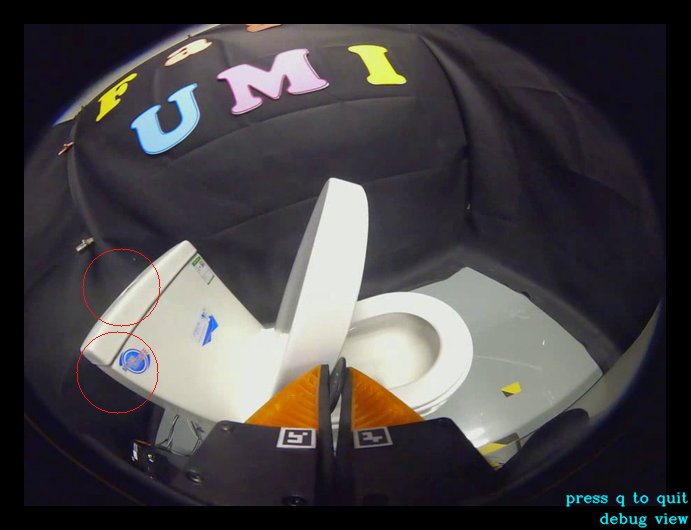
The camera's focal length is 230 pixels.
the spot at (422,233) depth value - 100.4 centimeters
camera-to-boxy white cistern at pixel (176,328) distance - 29.4 centimeters
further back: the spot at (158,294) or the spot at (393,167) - the spot at (393,167)
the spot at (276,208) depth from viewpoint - 79.5 centimeters
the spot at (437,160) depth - 80.5 centimeters
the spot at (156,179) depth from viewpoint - 58.8 centimeters
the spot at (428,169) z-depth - 82.1 centimeters
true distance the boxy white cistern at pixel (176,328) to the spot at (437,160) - 104.1 centimeters
